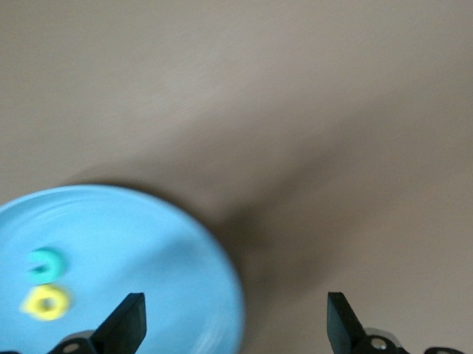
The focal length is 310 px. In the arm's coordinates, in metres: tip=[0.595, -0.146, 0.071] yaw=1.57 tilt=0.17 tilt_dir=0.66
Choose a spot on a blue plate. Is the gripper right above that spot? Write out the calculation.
Blue plate: pixel (126, 251)
Where the gripper would land: (232, 239)
Error right in the picture ≈ -0.078 m
Error up in the picture ≈ 0.000 m
Picture right, in the arm's axes = (cos(yaw), sin(yaw)) = (cos(1.57), sin(1.57)) = (0.001, 1.000)
Picture up, in the arm's axes = (-sin(yaw), cos(yaw)) = (-1.000, 0.001)
Move = error right × picture right + error up × picture up = -0.078 × (0.001, 1.000) + 0.000 × (-1.000, 0.001) = (0.000, -0.078) m
Goal = tip + move = (0.595, -0.146) + (0.000, -0.078) = (0.595, -0.224) m
Length of the move = √(0.000² + (-0.078)²) = 0.078 m
Lined up (within 0.02 m)? 0.078 ≥ 0.02, so no
